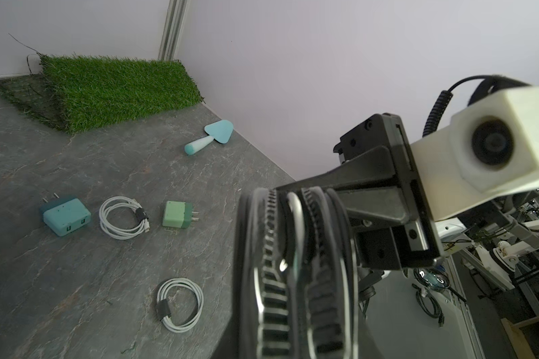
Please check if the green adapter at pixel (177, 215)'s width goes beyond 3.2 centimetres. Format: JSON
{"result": true}
